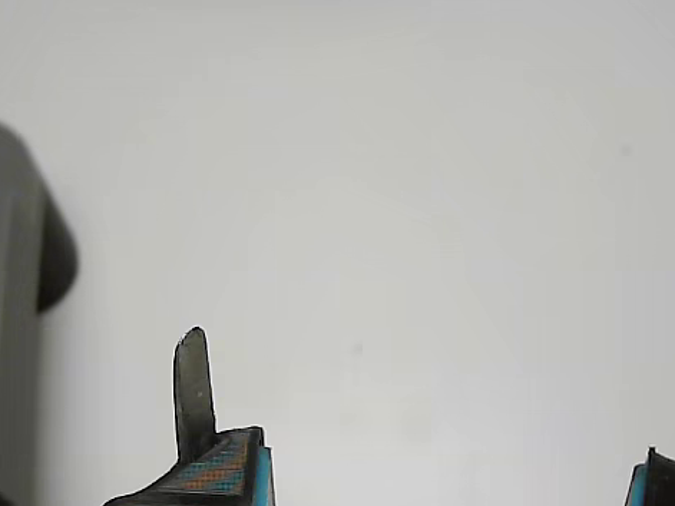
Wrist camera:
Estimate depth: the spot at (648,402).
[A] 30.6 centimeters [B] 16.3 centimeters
A

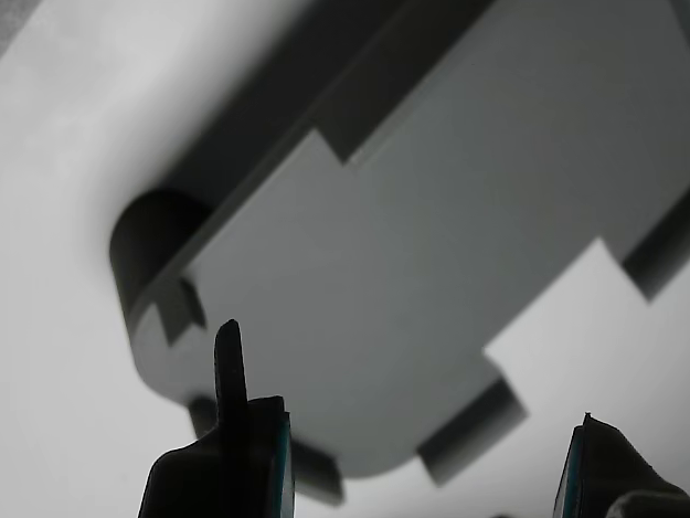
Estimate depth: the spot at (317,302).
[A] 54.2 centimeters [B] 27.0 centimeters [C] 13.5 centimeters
B

